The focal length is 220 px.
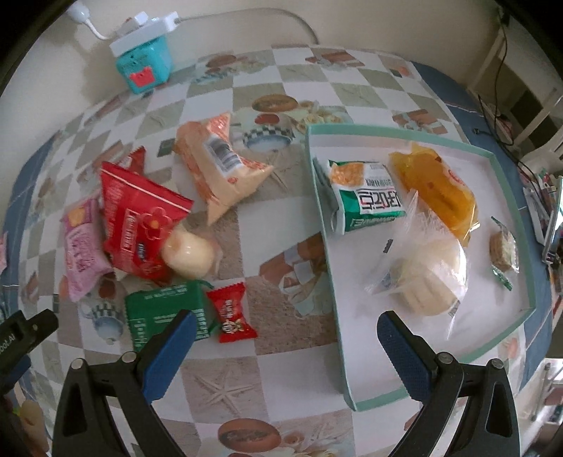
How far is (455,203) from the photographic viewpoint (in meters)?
0.139

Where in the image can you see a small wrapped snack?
(503, 250)

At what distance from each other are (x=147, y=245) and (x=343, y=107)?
0.250 meters

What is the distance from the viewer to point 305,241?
170 mm

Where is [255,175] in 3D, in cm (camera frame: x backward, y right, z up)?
(-15.2, -2.2, 5.3)

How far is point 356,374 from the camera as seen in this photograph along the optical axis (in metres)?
0.141

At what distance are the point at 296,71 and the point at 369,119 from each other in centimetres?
13.6

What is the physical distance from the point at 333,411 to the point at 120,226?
203 millimetres

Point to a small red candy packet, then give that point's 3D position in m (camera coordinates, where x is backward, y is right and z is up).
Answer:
(232,313), at (-0.142, -0.036, -0.045)

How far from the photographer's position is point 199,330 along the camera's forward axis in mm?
126

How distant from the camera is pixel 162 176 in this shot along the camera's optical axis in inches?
7.27

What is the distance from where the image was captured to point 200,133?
0.151 meters

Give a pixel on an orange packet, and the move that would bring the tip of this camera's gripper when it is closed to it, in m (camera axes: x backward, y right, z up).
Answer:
(436, 190), offset (-0.017, 0.127, 0.085)

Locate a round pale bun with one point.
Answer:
(190,253)

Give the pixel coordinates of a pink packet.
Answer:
[81, 246]

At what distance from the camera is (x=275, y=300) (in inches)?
6.19

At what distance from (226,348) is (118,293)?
116mm

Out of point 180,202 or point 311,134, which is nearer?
point 180,202

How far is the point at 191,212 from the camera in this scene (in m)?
0.174

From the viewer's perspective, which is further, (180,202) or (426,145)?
(426,145)

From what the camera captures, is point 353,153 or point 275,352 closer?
point 275,352

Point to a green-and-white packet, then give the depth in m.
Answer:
(366, 197), 0.145 m

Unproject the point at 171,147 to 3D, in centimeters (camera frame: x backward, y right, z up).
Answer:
(-19.5, -12.4, 10.9)
